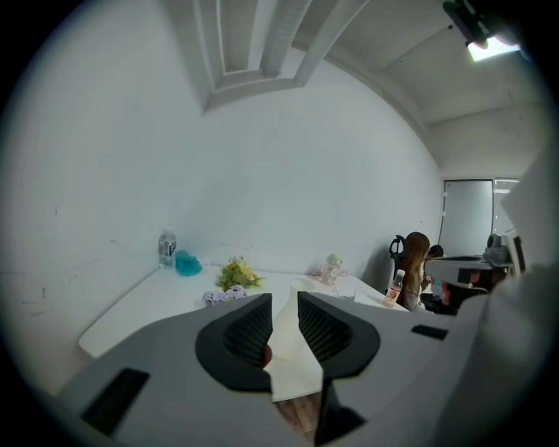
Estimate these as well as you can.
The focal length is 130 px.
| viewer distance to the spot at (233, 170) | 63.1 centimetres. |
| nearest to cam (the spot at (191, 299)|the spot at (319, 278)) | The spot at (191, 299). |
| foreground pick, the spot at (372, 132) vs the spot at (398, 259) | The spot at (398, 259). |
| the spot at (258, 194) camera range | 67.7 centimetres. |
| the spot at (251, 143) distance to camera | 63.4 centimetres. |
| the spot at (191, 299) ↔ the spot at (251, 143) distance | 75.9 centimetres. |
